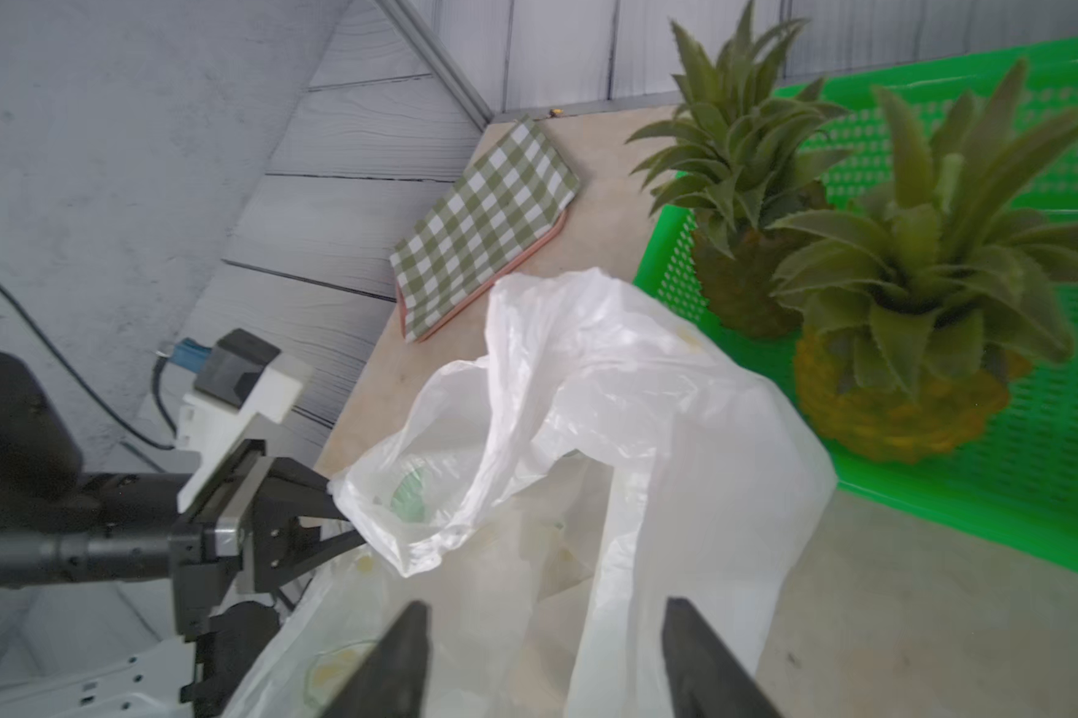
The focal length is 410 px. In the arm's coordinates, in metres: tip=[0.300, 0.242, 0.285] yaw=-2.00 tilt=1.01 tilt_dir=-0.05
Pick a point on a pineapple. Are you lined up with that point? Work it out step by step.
Pineapple: pixel (921, 286)
Where the gripper would land if it went straight down: (740, 593)
Error right in the picture ≈ 0.107 m
Error up in the picture ≈ 0.100 m
Picture right, in the arm's axes = (cos(yaw), sin(yaw)) = (cos(-2.00), sin(-2.00)) = (-0.416, -0.909)
Picture up, in the arm's axes = (-sin(yaw), cos(yaw)) = (0.909, -0.416)
Move = error right × picture right + error up × picture up = 0.107 × (-0.416, -0.909) + 0.100 × (0.909, -0.416) = (0.046, -0.139) m
Goal = tip + move = (0.300, 0.242) + (0.046, -0.139) = (0.346, 0.103) m
Length of the move = √(0.046² + (-0.139)²) = 0.146 m
Lined up (within 0.02 m)? 0.146 ≥ 0.02, so no
